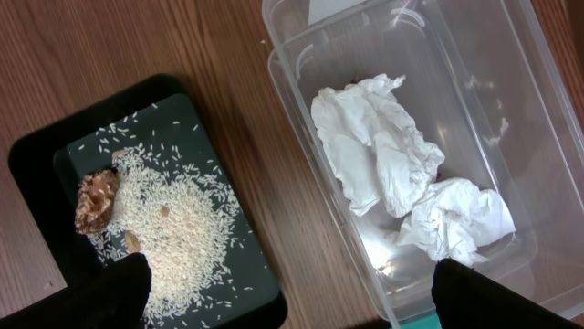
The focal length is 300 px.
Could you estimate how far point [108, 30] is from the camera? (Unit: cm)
I'd estimate 31.7 cm.
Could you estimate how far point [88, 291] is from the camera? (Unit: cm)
I'd estimate 6.8 cm.
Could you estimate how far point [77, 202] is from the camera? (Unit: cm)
I'd estimate 31.9 cm.
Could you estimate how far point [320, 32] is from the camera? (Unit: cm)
I'd estimate 31.0 cm.
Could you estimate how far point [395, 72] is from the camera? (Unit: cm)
I'd estimate 32.2 cm.
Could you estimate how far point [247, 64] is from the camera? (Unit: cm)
I'd estimate 31.9 cm.
